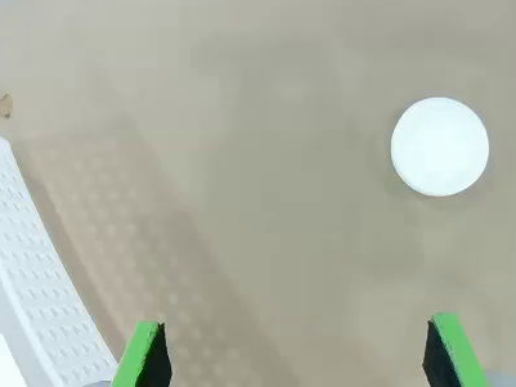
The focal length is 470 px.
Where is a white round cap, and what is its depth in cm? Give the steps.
Location: (439, 145)
Opposite edges: (440, 98), (440, 196)
Apparent size = 196 − 98 = 98 px
True size ≈ 5.3 cm
Distance from the camera = focal length × true size ÷ apparent size = 470 × 5.3 ÷ 98 = 25.4 cm
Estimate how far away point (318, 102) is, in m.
0.259
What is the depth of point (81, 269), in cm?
26.2
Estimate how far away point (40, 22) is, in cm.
29.0
